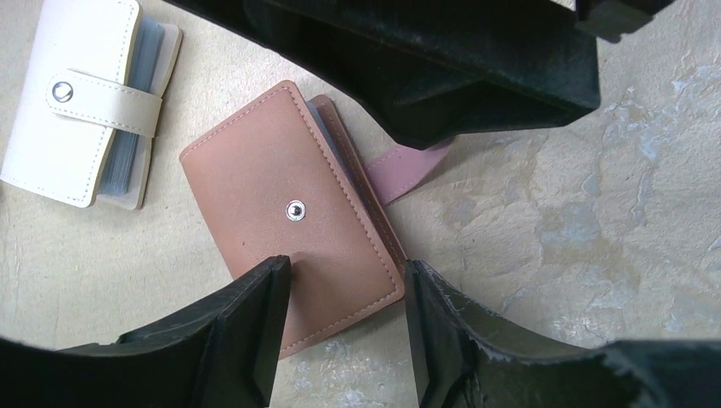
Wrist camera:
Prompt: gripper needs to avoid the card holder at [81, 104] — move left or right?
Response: right

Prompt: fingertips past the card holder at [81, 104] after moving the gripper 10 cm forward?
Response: yes

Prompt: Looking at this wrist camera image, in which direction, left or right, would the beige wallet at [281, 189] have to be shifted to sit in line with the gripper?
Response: right

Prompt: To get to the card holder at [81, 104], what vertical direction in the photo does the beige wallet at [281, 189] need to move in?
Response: up

